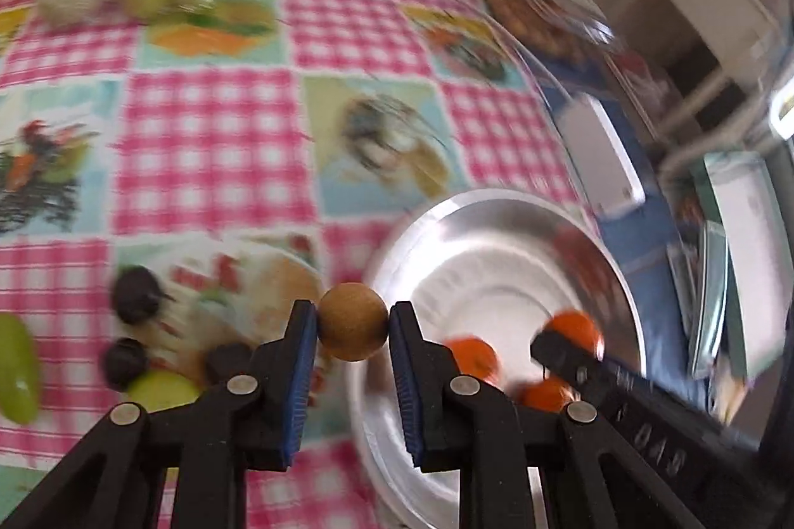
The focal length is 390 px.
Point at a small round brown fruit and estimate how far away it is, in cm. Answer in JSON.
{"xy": [353, 312], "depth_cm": 12.1}
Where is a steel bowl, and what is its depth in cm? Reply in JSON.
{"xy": [486, 264], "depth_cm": 25.1}
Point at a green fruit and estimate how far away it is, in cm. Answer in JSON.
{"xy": [159, 389], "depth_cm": 14.0}
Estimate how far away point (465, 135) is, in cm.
30.1
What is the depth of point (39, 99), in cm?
20.8
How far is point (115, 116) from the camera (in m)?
0.22
